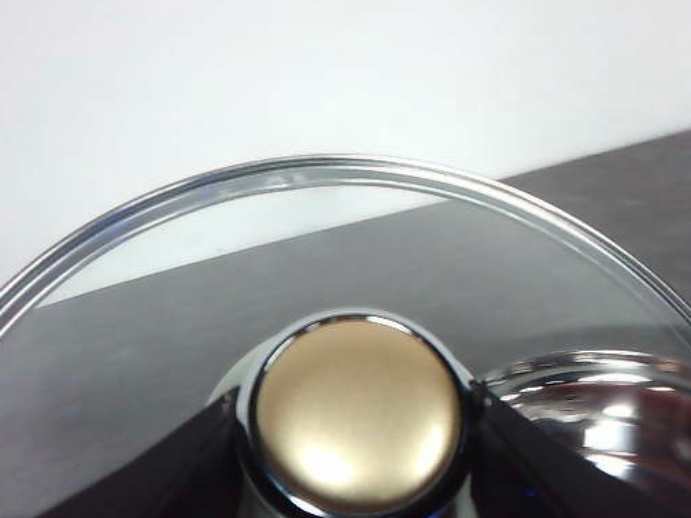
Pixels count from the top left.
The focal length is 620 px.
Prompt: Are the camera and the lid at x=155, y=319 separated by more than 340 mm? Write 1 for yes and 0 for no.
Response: 1

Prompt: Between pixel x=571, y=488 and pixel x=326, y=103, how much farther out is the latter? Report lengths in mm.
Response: 689 mm.

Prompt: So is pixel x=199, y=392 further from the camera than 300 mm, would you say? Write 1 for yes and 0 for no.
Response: 1

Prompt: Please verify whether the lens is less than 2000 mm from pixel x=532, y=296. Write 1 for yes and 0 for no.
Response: 1

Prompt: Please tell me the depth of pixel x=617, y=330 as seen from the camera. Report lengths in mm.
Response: 621 mm.

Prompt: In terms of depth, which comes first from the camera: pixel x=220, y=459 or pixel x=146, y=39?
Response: Pixel x=220, y=459.

